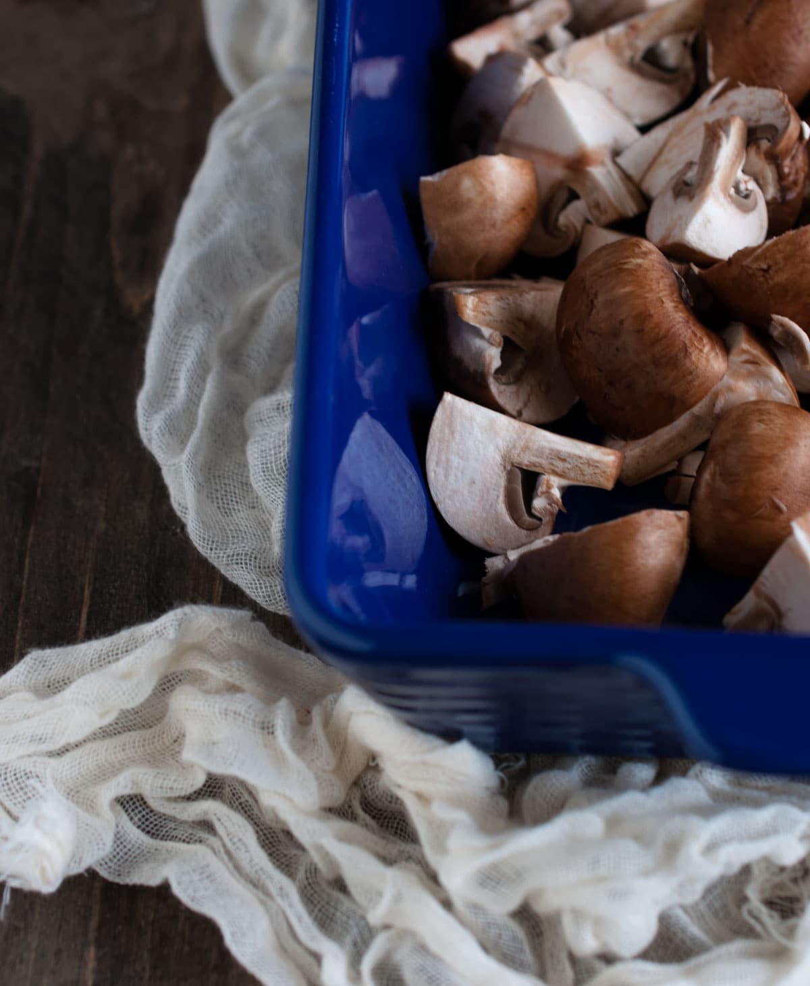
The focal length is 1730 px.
What's the depth of the mushroom @ <596, 571> in this frame?
approx. 34.5 cm
What is the longest measurement of the mushroom @ <596, 571>?
approx. 4.2 cm
